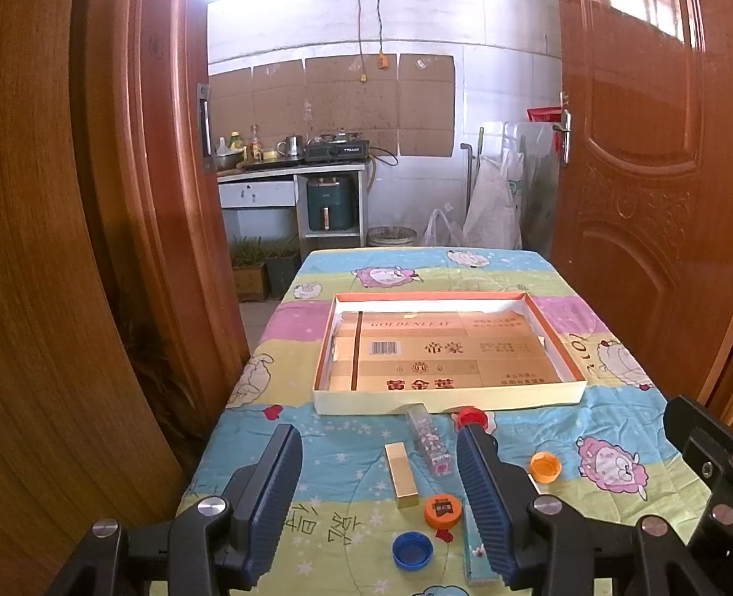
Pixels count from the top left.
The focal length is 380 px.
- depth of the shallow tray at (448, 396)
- Roughly 36.9 cm.
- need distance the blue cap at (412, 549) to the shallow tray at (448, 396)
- Roughly 16.5 cm.
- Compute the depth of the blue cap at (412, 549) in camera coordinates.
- Roughly 24.0 cm.
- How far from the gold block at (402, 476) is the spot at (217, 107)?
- Roughly 252.1 cm.
